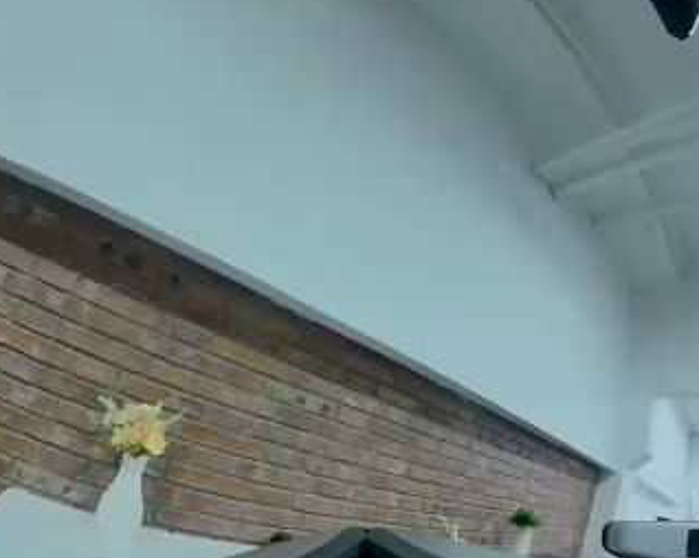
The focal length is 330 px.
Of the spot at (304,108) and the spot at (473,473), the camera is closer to the spot at (304,108).
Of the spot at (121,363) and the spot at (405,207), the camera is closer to the spot at (121,363).
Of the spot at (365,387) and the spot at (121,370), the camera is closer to the spot at (121,370).
